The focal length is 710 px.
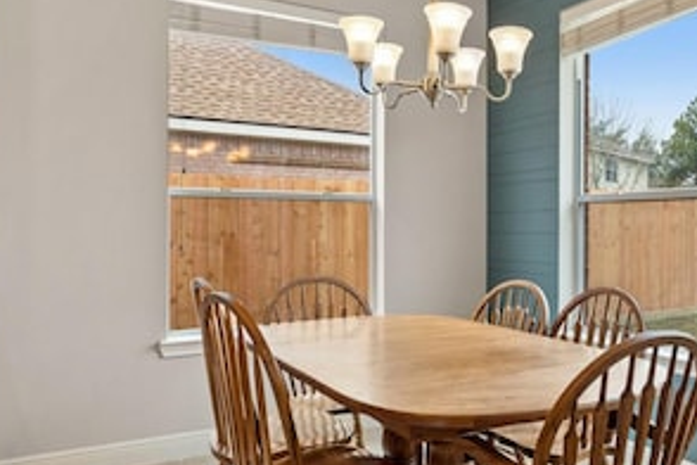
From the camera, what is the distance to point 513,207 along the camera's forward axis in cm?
428

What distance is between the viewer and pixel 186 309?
12.7 ft

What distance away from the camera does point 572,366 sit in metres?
2.04

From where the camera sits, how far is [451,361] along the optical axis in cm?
219

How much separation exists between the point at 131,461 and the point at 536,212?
8.20 ft

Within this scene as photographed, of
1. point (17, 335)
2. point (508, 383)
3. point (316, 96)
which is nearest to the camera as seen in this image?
point (508, 383)

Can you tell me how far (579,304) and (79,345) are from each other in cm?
233

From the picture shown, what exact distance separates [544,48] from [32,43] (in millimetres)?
2606

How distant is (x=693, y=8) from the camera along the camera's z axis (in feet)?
9.99

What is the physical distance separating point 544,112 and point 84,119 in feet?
7.91

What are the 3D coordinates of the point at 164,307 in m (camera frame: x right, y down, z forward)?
(-0.88, 0.37, 3.75)

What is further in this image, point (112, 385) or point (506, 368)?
point (112, 385)

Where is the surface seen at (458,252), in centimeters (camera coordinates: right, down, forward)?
(72, 13, 444)

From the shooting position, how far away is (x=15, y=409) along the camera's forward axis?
3.49m

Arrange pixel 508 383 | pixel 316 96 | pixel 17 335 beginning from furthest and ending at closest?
pixel 316 96
pixel 17 335
pixel 508 383

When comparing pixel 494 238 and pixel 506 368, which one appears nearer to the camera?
pixel 506 368

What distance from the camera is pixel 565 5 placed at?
12.5ft

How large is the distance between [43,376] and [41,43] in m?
1.52

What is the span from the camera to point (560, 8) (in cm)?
385

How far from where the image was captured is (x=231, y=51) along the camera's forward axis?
3.93 meters

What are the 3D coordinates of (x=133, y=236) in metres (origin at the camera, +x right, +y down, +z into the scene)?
(-1.01, 0.01, 3.69)

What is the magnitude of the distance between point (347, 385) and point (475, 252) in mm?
2703
